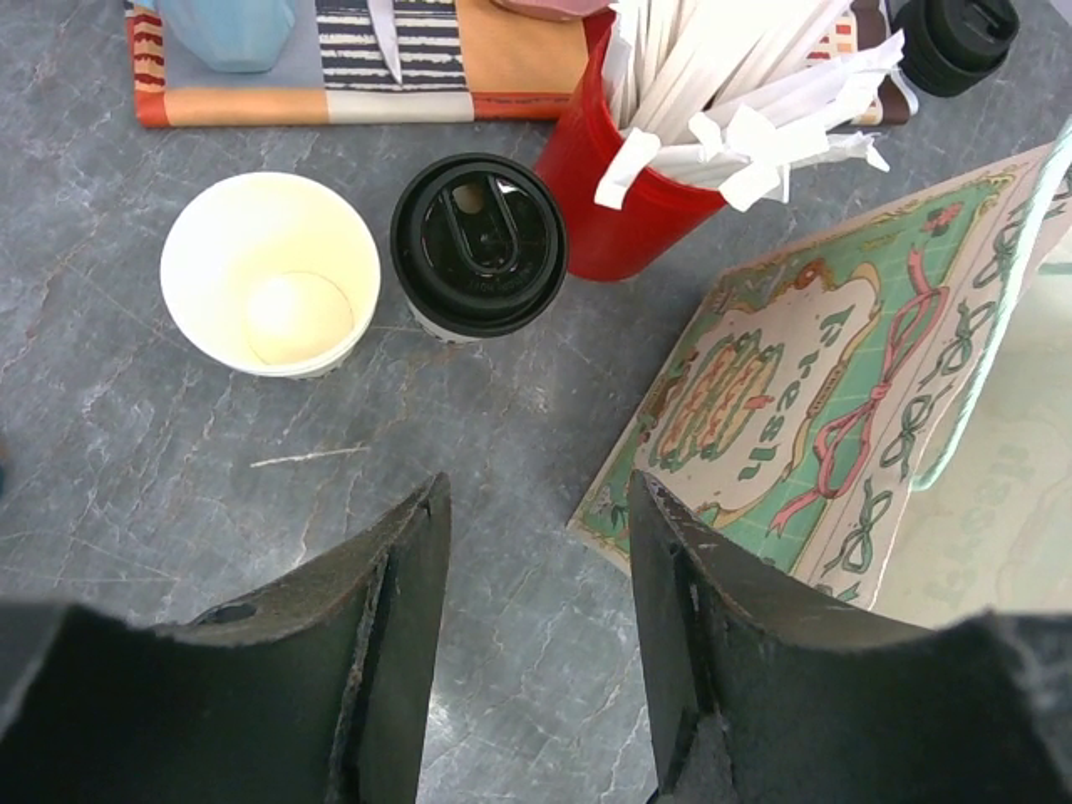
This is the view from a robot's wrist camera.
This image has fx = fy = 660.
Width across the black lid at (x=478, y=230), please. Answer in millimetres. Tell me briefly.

The real width of the black lid at (x=478, y=230) is roughly 84 millimetres.

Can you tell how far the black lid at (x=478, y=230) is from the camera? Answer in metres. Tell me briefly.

The black lid at (x=478, y=230) is at a depth of 0.315 metres.

